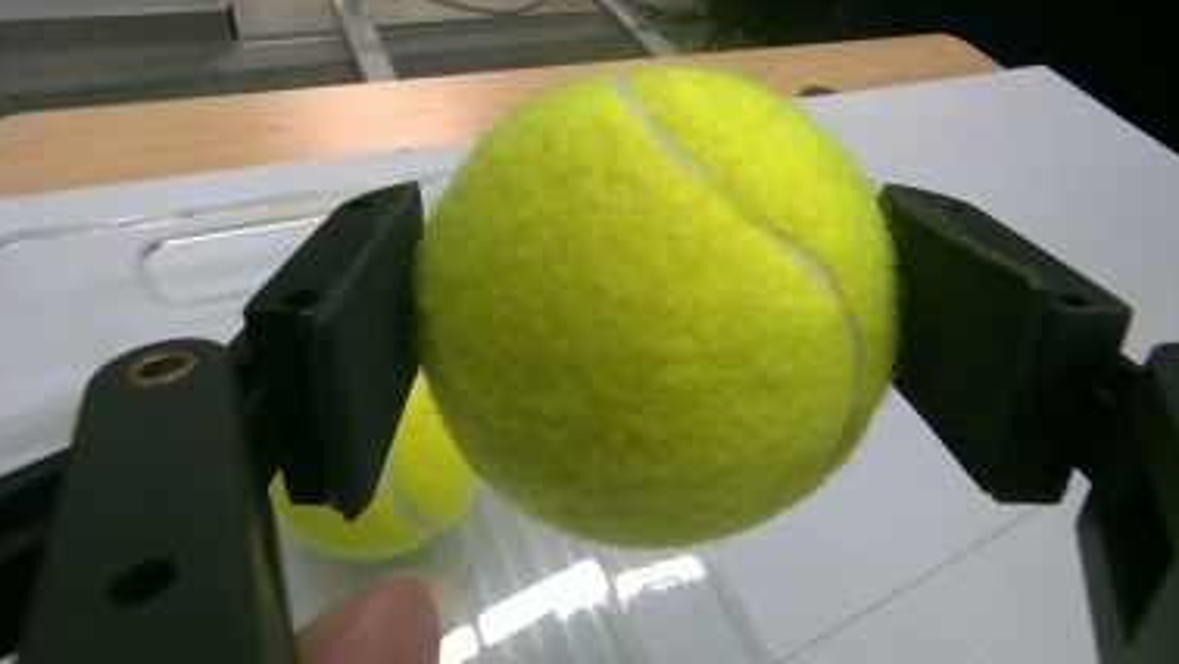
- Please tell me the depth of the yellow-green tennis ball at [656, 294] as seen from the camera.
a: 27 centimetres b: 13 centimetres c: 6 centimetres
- c
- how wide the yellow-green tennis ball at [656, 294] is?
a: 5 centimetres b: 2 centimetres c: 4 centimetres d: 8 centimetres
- a
